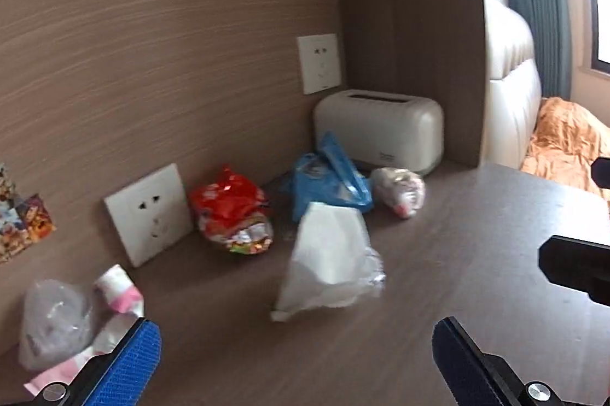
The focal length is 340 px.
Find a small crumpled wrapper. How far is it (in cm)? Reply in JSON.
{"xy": [398, 190], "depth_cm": 33.1}
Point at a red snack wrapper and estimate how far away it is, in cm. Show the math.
Position in the image: (231, 213)
Opposite edges: (206, 239), (264, 194)
Size in pixels = sqrt((264 - 206)**2 + (239 - 194)**2) = 73 px
Physical size ~ 7.4 cm
Distance = focal length * physical size / size in pixels = 340 * 7.4 / 73 = 34.5 cm
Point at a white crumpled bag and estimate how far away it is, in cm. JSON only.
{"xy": [328, 264], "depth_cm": 21.0}
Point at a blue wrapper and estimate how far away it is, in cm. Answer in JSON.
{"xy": [331, 182], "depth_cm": 32.2}
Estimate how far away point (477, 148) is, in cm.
41.2
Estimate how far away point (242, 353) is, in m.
0.230
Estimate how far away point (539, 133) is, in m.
1.149
